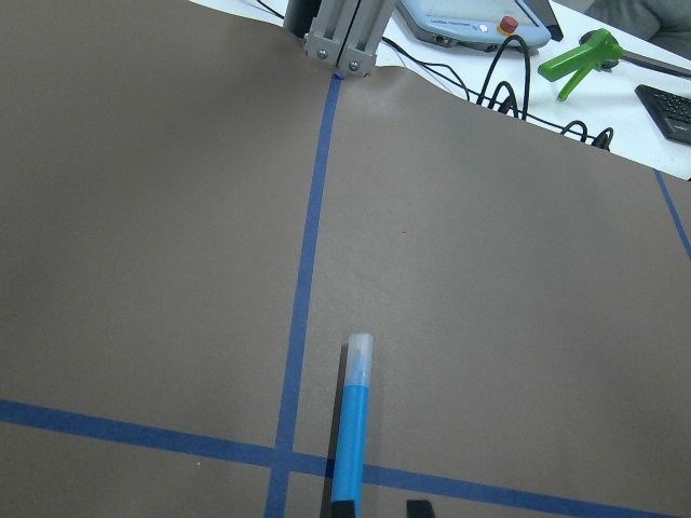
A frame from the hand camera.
From the viewpoint of this shot, is the surface at (x=420, y=460) under 24 inches away? -> yes
From the viewpoint of this shot, is the surface at (x=61, y=411) under 5 inches away? -> no
From the viewpoint of this shot, is the surface at (x=26, y=183) under 30 inches away? -> yes
From the viewpoint of this shot, is the surface at (x=246, y=484) under 5 inches away? -> no
